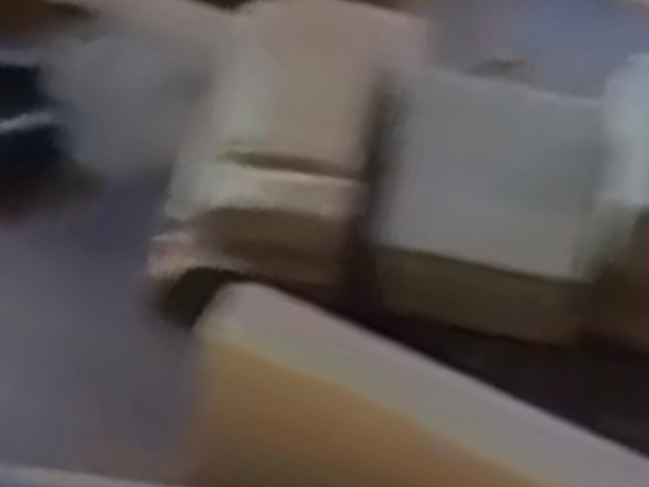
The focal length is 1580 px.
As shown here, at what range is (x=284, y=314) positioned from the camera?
1.369 feet

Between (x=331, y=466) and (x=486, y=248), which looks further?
(x=486, y=248)

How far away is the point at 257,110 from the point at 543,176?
0.301ft

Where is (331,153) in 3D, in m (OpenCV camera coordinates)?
(0.002, -0.029, 0.513)

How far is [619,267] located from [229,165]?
4.85 inches

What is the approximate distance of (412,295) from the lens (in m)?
0.49

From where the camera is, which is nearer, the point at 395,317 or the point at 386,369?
the point at 386,369

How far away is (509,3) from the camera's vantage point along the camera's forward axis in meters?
0.80

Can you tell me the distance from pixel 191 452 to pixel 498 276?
0.12 metres

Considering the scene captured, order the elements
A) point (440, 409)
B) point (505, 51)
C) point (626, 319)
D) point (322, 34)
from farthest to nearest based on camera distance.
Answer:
point (505, 51)
point (322, 34)
point (626, 319)
point (440, 409)

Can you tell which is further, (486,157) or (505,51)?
(505,51)

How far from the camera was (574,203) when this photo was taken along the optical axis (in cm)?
49.6

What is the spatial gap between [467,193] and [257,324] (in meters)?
0.11

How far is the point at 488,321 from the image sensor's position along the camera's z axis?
0.49 m

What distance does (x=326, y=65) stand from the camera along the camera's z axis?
1.741ft

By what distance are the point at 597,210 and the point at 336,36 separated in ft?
0.36

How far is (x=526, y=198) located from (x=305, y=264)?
0.234 feet

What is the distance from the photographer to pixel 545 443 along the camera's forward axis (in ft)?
1.32

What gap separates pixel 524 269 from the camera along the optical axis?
1.614 feet

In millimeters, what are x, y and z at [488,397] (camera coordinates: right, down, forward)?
(42, 40, 410)

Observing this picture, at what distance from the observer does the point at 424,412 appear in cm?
40.6

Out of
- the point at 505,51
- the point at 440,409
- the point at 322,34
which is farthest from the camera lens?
the point at 505,51

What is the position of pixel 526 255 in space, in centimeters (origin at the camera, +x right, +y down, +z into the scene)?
(6.1, 0.4, 49.3)
